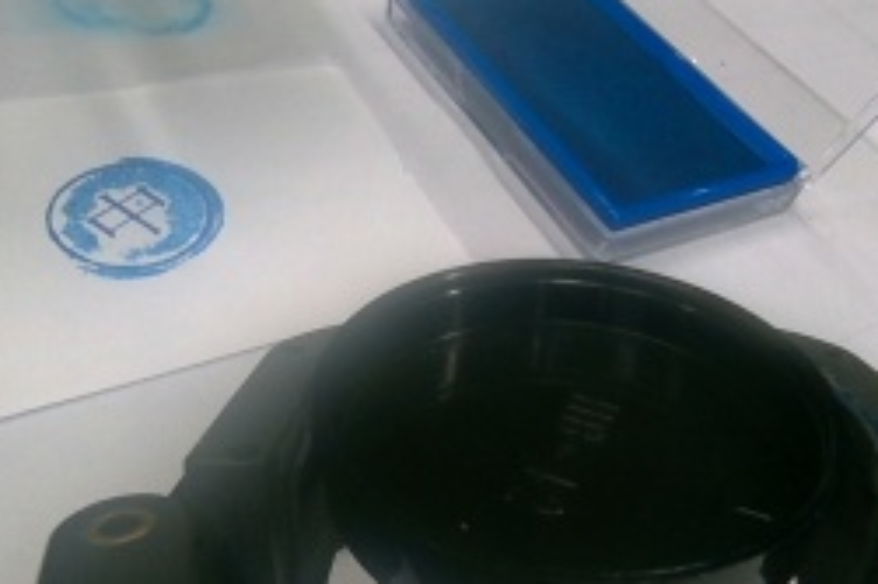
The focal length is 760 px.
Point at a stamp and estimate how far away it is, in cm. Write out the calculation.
Position in the image: (134, 215)
Opposite edges: (57, 244), (216, 191)
Size in pixels = √((216 − 57)² + (244 − 191)²) = 168 px
Actual size ≈ 4.2 cm
Depth = focal length × actual size / size in pixels = 760 × 4.2 / 168 = 19.0 cm
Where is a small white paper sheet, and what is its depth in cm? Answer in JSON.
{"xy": [57, 246], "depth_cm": 18.5}
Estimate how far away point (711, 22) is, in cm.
33.8
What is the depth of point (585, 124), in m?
0.241
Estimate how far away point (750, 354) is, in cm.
8.5
